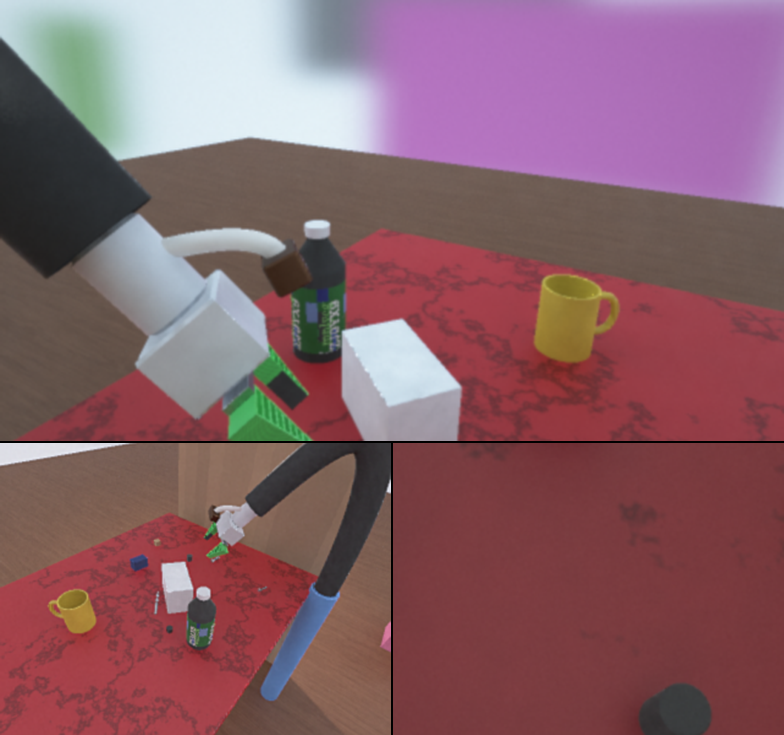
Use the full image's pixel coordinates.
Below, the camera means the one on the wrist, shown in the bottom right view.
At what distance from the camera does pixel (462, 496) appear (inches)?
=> 10.2 in
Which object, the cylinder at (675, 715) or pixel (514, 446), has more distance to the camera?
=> pixel (514, 446)
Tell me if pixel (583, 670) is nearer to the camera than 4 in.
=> no
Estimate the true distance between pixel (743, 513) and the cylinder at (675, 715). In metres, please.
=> 0.131 m
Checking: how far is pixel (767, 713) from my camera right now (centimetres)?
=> 25.9 cm
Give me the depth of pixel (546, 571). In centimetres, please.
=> 25.6 cm
